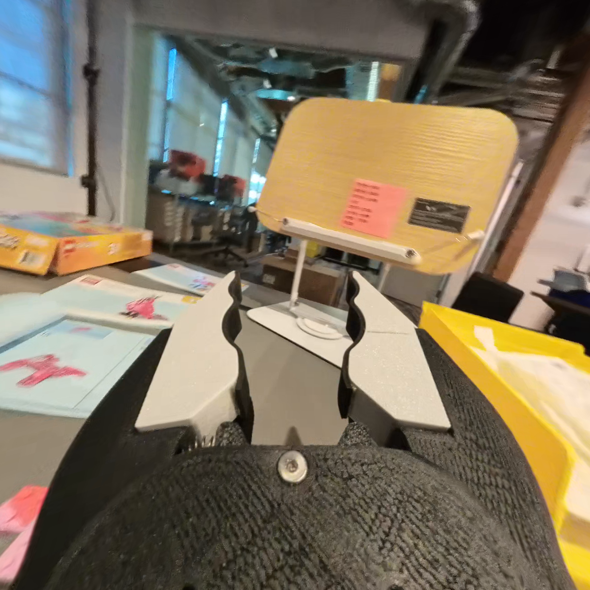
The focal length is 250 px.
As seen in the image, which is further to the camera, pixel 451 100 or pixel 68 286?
pixel 451 100

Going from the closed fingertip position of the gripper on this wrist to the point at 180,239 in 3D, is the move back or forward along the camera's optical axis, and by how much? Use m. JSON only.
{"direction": "forward", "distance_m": 3.728}

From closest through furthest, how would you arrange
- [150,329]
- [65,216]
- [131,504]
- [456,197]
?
[131,504], [150,329], [456,197], [65,216]

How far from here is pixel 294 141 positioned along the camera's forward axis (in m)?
0.420

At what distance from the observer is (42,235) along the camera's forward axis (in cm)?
37.1

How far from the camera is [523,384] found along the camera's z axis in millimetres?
215

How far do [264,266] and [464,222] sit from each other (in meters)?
3.033

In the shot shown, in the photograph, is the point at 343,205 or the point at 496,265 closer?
the point at 343,205

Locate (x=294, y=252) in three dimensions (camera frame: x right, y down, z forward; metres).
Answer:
(-0.002, -0.568, 3.303)

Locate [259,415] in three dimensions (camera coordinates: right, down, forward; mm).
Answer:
(-32, 109, 225)

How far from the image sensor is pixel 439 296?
3847 mm

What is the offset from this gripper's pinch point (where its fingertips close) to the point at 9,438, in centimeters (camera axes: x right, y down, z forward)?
(-18.2, 10.6, 0.5)

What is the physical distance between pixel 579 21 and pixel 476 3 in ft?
3.571

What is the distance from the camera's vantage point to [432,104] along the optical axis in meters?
2.795

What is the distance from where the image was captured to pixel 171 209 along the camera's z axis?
3539 millimetres

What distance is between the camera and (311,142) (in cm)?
41.0

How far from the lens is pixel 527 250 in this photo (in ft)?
12.531

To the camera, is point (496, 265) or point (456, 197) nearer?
point (456, 197)

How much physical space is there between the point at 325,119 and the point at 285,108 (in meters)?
5.498

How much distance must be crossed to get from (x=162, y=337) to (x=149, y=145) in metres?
3.981

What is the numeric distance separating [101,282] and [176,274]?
14.8cm

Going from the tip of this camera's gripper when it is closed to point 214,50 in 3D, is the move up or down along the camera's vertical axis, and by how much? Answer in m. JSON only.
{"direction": "up", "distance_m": 3.126}

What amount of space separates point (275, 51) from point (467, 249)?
388.5 centimetres

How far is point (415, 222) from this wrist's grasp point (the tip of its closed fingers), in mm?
276

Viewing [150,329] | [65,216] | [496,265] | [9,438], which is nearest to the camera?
[9,438]

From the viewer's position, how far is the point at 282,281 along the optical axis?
323.3cm

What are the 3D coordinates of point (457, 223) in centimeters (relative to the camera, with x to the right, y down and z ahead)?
(21.9, -9.7, 33.4)
